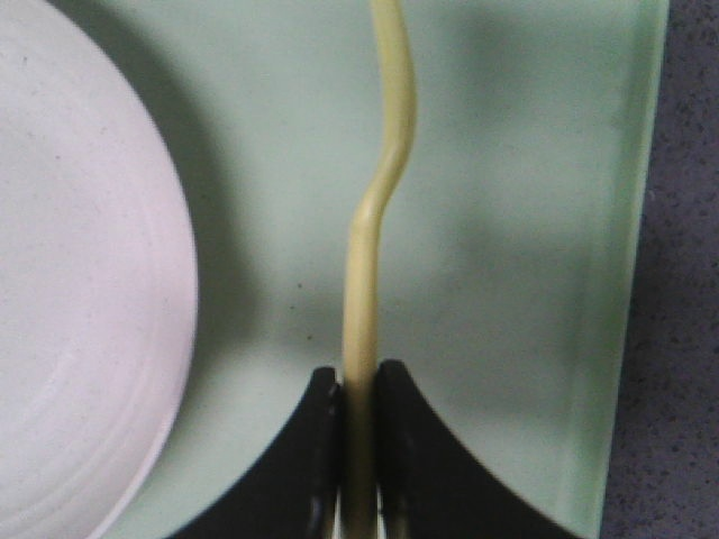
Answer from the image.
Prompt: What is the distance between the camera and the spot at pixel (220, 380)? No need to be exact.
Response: It's roughly 18 cm from the lens.

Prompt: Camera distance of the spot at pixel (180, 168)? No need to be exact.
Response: Around 18 cm.

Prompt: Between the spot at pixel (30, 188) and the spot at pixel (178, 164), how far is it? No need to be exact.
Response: Close to 4 cm.

